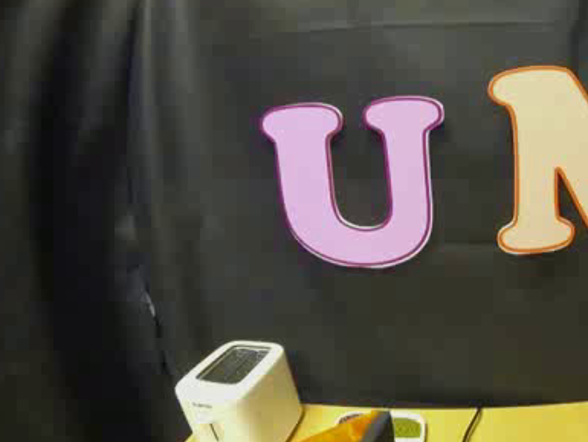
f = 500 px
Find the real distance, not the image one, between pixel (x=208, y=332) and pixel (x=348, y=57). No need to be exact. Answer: Roughly 60 cm
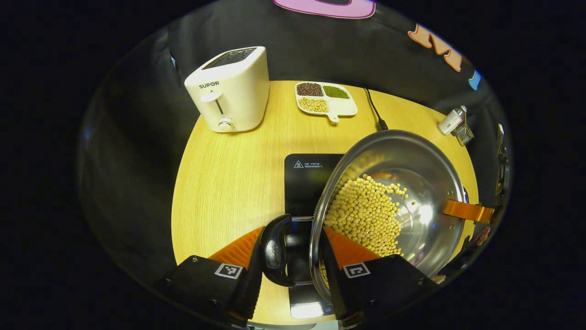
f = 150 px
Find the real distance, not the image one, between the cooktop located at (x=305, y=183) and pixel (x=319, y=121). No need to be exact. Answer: Roughly 19 cm
